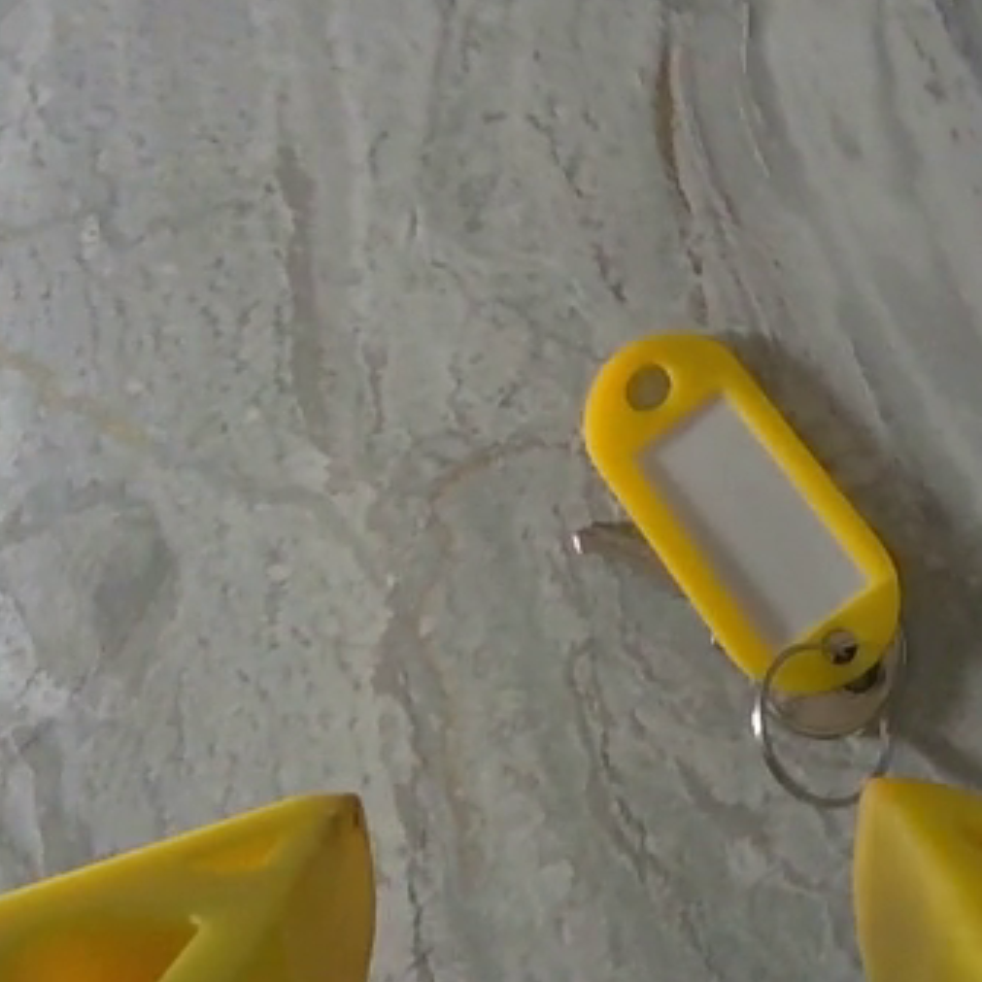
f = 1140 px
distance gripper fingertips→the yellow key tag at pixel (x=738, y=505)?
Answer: The gap is 53 millimetres.
